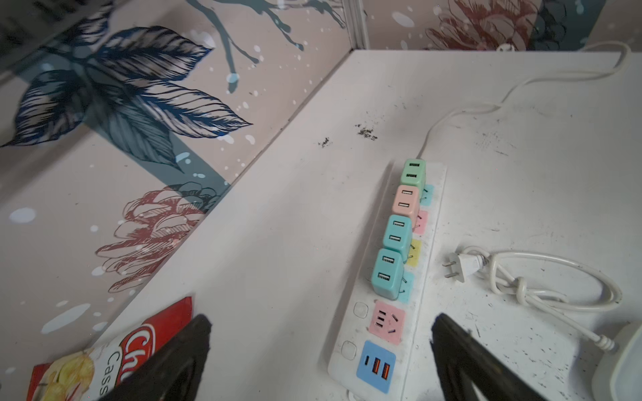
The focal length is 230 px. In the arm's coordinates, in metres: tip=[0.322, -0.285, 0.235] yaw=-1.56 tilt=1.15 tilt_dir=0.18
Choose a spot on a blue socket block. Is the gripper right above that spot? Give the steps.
Blue socket block: at (375, 368)
Where the gripper would land: (381, 359)
Offset right in the image ≈ -0.007 m
Offset up in the image ≈ -0.008 m
Image right, in the arm's axes = (cos(yaw), sin(yaw)) = (cos(-1.56), sin(-1.56)) = (0.011, -1.000)
Image up, in the arm's axes = (-sin(yaw), cos(yaw)) = (1.000, 0.011)
Move = offset right × image right + offset up × image up = -0.007 × (0.011, -1.000) + (-0.008) × (1.000, 0.011) = (-0.008, 0.007) m
Goal = tip + move = (0.322, -0.285) + (-0.008, 0.007) = (0.314, -0.278) m
Length of the move = √((-0.008)² + 0.007²) = 0.011 m
Lined up (within 0.02 m)? 0.011 < 0.02, so yes
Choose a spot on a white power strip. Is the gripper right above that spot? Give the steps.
White power strip: at (348, 357)
Where the gripper would land: (381, 359)
Offset right in the image ≈ -0.035 m
Offset up in the image ≈ 0.002 m
Image right, in the arm's axes = (cos(yaw), sin(yaw)) = (cos(-1.56), sin(-1.56)) = (0.011, -1.000)
Image up, in the arm's axes = (-sin(yaw), cos(yaw)) = (1.000, 0.011)
Move = offset right × image right + offset up × image up = -0.035 × (0.011, -1.000) + 0.002 × (1.000, 0.011) = (0.002, 0.035) m
Goal = tip + move = (0.322, -0.285) + (0.002, 0.035) = (0.324, -0.250) m
Length of the move = √(0.002² + 0.035²) = 0.035 m
Lined up (within 0.02 m)? 0.035 ≥ 0.02, so no
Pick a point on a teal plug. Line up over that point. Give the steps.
Teal plug: at (389, 265)
Where the gripper would land: (381, 359)
Offset right in the image ≈ 0.028 m
Offset up in the image ≈ 0.076 m
Image right, in the arm's axes = (cos(yaw), sin(yaw)) = (cos(-1.56), sin(-1.56)) = (0.011, -1.000)
Image up, in the arm's axes = (-sin(yaw), cos(yaw)) = (1.000, 0.011)
Move = offset right × image right + offset up × image up = 0.028 × (0.011, -1.000) + 0.076 × (1.000, 0.011) = (0.076, -0.027) m
Goal = tip + move = (0.322, -0.285) + (0.076, -0.027) = (0.398, -0.312) m
Length of the move = √(0.076² + (-0.027)²) = 0.081 m
Lined up to begin with (within 0.02 m)? 0.081 ≥ 0.02, so no
